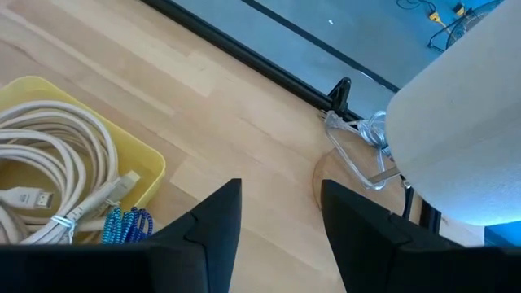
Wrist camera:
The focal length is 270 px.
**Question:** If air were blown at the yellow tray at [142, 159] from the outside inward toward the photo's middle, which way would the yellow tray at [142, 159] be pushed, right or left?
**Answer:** right

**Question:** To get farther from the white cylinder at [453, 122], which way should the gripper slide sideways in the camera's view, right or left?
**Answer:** left

